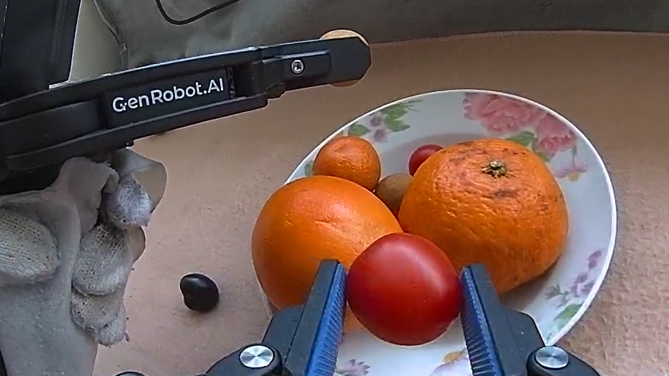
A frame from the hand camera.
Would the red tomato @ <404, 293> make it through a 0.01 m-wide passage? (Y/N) N.
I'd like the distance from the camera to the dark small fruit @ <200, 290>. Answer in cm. Around 23.3 cm.
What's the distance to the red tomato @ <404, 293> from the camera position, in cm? I'd estimate 11.1 cm.
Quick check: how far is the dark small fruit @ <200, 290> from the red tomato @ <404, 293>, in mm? It comes to 176 mm.
